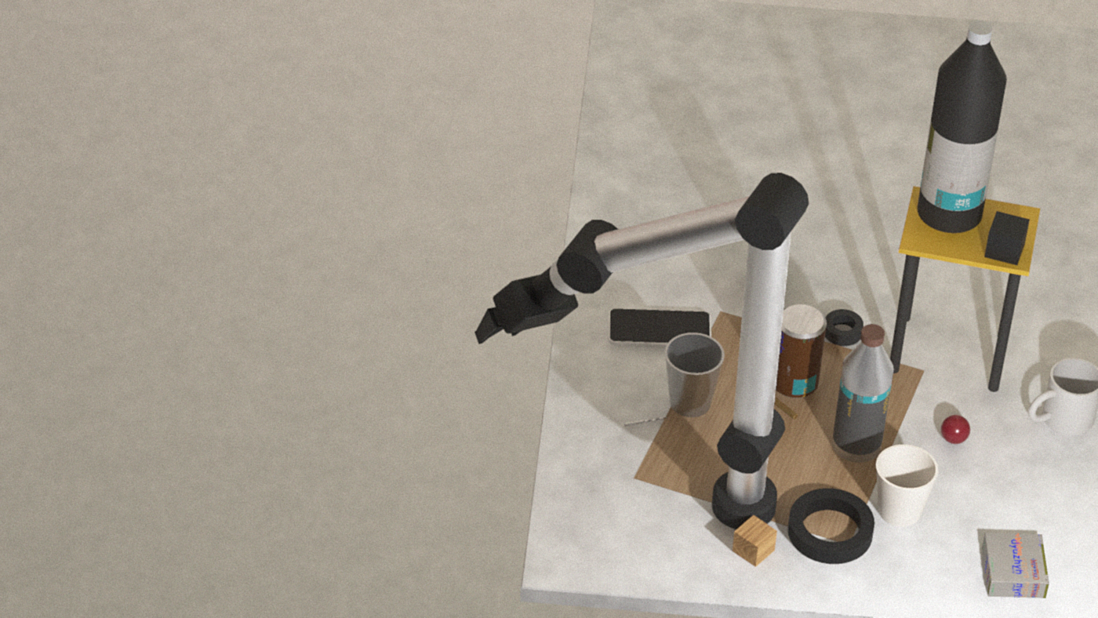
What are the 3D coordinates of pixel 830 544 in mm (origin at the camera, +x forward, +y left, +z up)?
(3512, -362, -303)

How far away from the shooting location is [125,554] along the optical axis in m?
4.67

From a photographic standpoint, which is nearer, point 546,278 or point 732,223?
point 732,223

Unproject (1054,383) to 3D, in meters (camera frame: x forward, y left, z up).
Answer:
(3.658, -0.677, -0.100)

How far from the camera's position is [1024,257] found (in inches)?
141.86

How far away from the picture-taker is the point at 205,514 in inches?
186.70

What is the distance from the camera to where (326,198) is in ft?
17.52

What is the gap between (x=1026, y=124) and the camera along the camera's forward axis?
416.7cm

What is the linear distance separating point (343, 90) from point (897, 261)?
6.304 ft

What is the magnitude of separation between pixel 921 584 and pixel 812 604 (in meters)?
0.15

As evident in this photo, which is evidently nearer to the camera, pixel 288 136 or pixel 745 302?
pixel 745 302

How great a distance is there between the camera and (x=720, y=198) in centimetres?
402.7

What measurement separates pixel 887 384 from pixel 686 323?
369 mm

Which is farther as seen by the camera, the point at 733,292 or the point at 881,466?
the point at 733,292

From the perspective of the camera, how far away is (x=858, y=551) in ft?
11.54

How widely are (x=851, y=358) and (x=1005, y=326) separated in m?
0.25

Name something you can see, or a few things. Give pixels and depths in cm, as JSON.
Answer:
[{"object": "cup", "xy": [904, 483], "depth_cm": 359.4}]

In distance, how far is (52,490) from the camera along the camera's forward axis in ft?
15.66
